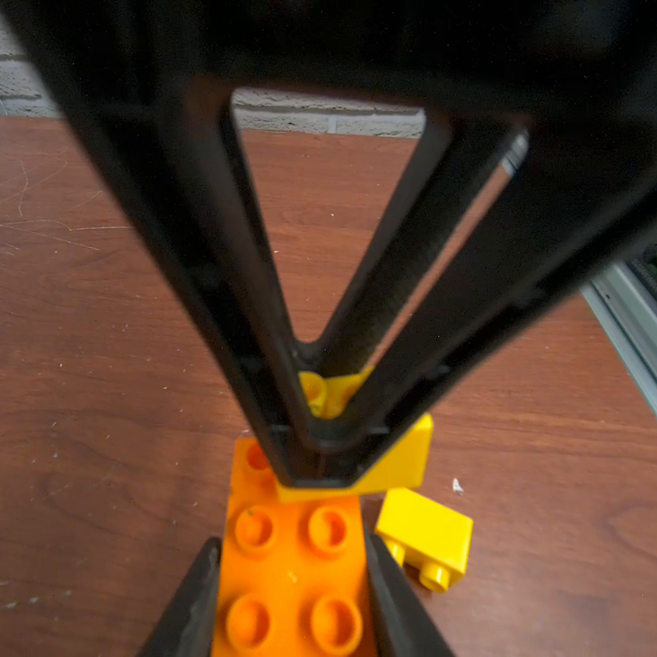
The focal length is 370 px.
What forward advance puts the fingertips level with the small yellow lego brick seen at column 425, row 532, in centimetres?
2.6 cm

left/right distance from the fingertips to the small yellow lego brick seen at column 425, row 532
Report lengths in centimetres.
4.6 cm to the right

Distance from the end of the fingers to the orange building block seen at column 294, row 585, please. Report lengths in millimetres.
11 mm

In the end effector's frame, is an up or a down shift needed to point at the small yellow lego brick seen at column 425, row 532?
down

